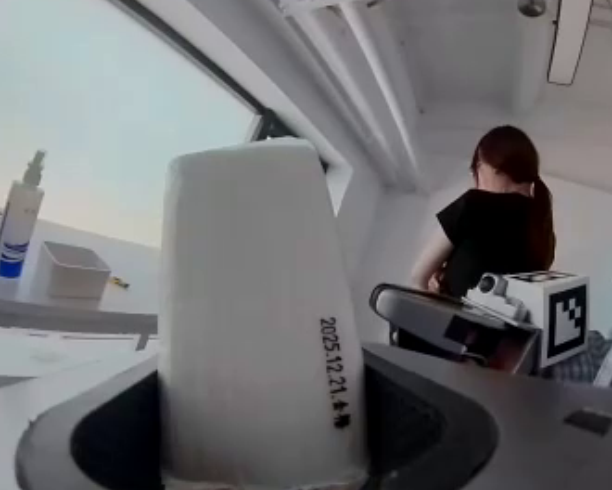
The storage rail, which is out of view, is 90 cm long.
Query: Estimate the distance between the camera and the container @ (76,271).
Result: Maybe 408 millimeters.
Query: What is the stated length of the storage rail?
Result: 90 cm
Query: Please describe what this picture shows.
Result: The picture shows a pale object with printed characters held close to the camera in a bright white room, with items beside a window on the left and a person in a black top facing away on the right.
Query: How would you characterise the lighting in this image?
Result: The scene is brightly lit, with strong light coming from the window on the left.
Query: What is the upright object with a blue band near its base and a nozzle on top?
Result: It is a spray bottle.
